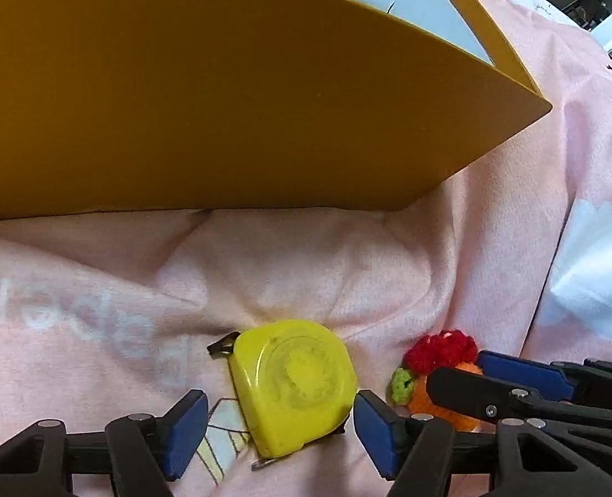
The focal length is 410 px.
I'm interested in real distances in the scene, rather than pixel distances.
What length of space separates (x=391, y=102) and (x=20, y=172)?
0.422ft

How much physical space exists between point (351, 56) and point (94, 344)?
0.412 feet

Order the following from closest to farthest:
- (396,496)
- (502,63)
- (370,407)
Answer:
(396,496), (370,407), (502,63)

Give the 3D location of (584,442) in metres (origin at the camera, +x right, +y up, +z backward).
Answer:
(0.089, -0.056, -0.097)

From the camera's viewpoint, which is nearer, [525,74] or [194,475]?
[194,475]

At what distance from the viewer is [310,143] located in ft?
0.50

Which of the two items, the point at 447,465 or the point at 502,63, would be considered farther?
the point at 502,63

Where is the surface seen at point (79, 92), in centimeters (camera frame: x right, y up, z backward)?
(-5.9, 4.4, -9.4)

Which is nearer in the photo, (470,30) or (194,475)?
(194,475)

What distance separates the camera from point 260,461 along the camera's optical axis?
5.85 inches

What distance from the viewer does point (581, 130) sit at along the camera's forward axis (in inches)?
8.86

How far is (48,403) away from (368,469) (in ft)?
0.45

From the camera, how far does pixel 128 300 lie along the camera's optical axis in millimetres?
135

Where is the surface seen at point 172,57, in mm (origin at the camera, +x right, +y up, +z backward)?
(-33, 51, -96)

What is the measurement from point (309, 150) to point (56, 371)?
12.2 centimetres

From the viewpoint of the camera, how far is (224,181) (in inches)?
6.32

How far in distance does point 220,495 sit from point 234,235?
10.9 cm

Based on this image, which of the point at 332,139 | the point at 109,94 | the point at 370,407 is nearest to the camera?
the point at 109,94

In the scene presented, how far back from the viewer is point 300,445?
150mm

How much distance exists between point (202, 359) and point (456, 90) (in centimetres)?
14.2

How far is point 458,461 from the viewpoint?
0.09m

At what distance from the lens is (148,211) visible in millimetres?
163

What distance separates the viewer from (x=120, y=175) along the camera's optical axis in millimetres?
135
